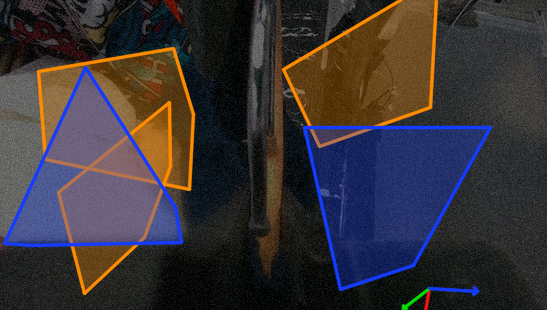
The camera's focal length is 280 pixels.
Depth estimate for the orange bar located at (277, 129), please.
4.6 inches
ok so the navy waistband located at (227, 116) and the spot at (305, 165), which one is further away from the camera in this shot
The spot at (305, 165)
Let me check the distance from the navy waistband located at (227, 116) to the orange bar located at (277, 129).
2.6 inches
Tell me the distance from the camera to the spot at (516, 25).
25.6 inches
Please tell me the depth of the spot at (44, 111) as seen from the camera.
14.7 inches
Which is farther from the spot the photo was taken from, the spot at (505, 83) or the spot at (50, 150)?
The spot at (505, 83)
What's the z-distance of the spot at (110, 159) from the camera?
15.7 inches
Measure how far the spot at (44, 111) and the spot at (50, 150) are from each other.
2.1 inches
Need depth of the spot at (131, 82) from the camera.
19.0 inches
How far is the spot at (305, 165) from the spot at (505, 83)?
19.4 inches
